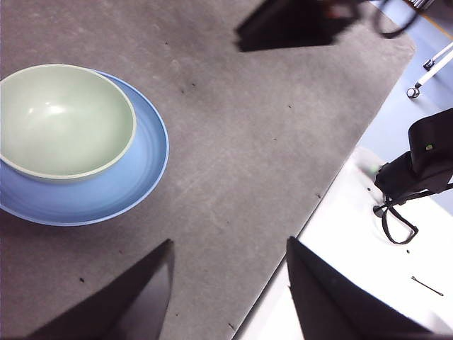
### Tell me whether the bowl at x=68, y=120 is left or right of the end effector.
left

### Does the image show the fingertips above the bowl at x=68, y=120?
no

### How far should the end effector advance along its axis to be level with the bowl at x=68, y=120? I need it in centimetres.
22.6 centimetres

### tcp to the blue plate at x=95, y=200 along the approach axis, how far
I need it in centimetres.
17.5 centimetres

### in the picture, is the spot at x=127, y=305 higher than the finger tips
no

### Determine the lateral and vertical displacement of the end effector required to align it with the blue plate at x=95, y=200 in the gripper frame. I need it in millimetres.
132 millimetres left and 64 millimetres down

